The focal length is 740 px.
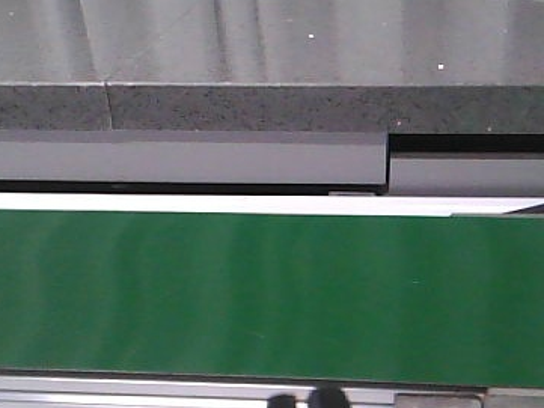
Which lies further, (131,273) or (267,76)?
(267,76)

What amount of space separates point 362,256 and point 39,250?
0.554 ft

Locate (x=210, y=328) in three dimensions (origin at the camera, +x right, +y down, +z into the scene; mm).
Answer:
(-27, 54, 319)

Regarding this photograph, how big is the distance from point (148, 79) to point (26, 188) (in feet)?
0.49

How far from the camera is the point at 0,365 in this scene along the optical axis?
30.7cm

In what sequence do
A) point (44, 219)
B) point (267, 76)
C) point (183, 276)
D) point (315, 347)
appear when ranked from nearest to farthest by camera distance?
point (315, 347)
point (183, 276)
point (44, 219)
point (267, 76)

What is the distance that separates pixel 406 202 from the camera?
58.0 centimetres

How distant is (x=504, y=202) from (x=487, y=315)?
275mm

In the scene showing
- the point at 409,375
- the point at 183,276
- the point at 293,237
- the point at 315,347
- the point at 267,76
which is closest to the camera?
the point at 409,375

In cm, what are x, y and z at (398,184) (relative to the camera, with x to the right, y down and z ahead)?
(10.2, -1.6, 59.2)

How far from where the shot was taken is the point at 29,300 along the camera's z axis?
1.149 feet

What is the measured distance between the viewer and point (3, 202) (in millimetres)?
616

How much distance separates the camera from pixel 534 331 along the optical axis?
0.30 meters

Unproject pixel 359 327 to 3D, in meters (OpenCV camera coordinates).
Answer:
(0.038, 0.053, 0.312)

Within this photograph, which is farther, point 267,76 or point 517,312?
point 267,76

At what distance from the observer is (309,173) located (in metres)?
0.60

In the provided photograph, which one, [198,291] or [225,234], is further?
[225,234]

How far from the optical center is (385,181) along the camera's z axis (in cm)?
59.2

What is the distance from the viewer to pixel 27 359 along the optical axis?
30.9 cm

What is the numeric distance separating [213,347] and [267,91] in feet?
0.96

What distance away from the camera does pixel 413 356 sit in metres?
0.29

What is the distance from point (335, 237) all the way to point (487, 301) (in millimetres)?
94

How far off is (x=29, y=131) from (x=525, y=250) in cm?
41.2
